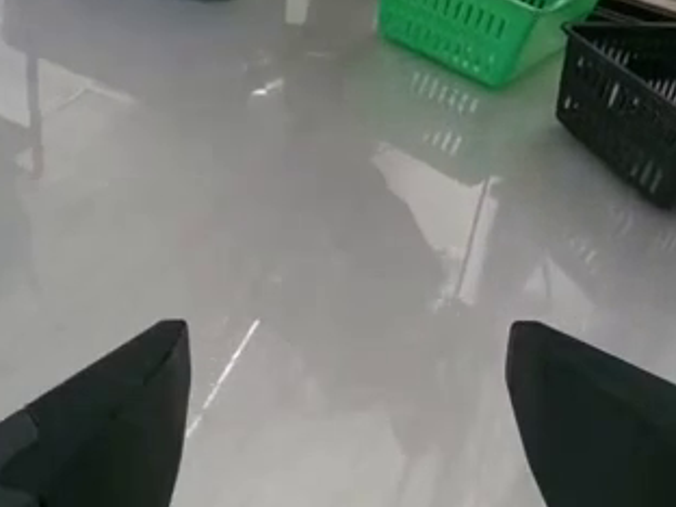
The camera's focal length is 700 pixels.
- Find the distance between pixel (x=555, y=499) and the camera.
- Roughly 9.4 centimeters
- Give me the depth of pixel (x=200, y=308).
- Roughly 24.2 centimeters
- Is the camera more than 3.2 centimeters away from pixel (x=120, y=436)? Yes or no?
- Yes
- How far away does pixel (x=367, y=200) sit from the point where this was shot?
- Roughly 31.2 centimeters
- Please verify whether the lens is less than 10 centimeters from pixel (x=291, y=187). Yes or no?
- No
